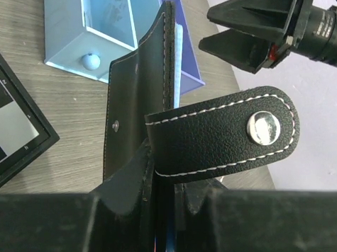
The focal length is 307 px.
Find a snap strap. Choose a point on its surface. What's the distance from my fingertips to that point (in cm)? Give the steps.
Where the fingertips would meet: at (162, 145), depth: about 14.9 cm
Snap strap: at (223, 132), depth: about 8.0 cm
Forward = object depth - fingertip depth = 8.0 - 14.9 = -6.9 cm
Right of the fingertips: about 1.7 cm
Down from the fingertips: about -1.2 cm
Distance = sqrt(forward^2 + right^2 + down^2) = sqrt((-6.9)^2 + 1.7^2 + (-1.2)^2) = 7.2 cm
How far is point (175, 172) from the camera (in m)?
0.084
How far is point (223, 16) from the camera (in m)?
0.311
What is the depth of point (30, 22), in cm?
33.5
